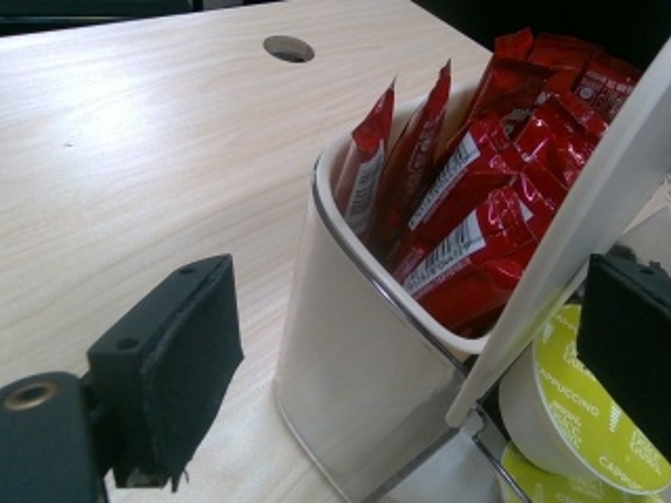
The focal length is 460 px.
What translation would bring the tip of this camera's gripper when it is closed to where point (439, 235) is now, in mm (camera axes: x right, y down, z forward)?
(15, -12, 25)

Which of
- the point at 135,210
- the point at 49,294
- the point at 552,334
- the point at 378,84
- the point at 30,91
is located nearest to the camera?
the point at 552,334

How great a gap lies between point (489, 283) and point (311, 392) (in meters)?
0.093

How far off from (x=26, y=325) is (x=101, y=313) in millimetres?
31

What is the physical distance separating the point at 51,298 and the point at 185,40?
0.274m

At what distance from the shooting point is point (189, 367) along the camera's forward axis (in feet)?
0.249

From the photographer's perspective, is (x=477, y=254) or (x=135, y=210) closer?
(x=477, y=254)

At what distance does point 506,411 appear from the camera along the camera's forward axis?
0.137 metres

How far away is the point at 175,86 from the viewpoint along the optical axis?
0.363 meters

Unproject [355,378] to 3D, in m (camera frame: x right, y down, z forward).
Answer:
(0.006, 0.039, 0.139)

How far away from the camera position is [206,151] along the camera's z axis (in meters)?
0.322

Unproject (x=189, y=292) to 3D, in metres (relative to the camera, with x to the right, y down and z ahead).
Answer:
(-0.025, 0.007, 0.079)

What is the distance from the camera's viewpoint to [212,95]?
0.366 m

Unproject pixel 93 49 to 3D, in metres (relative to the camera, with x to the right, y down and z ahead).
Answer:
(-0.191, -0.160, 0.370)

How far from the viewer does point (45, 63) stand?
0.346 metres

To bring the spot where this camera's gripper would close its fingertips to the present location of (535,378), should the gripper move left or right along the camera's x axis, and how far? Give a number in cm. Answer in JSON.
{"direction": "right", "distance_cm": 3.8}

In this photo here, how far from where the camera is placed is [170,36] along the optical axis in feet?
1.331

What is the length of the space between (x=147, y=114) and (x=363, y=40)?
0.844 feet

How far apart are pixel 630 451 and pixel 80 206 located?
0.933ft

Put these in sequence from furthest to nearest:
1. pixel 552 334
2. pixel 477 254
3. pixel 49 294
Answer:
1. pixel 49 294
2. pixel 552 334
3. pixel 477 254

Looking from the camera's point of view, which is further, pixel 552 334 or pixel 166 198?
pixel 166 198

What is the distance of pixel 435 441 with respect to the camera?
11.8 cm

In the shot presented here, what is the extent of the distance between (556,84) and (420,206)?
8.6 centimetres

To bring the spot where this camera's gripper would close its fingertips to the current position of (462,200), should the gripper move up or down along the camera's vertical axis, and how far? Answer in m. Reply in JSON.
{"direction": "up", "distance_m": 0.022}

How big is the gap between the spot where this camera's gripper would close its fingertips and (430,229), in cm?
3.3

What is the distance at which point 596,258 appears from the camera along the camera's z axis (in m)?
0.082

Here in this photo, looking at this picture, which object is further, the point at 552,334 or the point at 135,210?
the point at 135,210
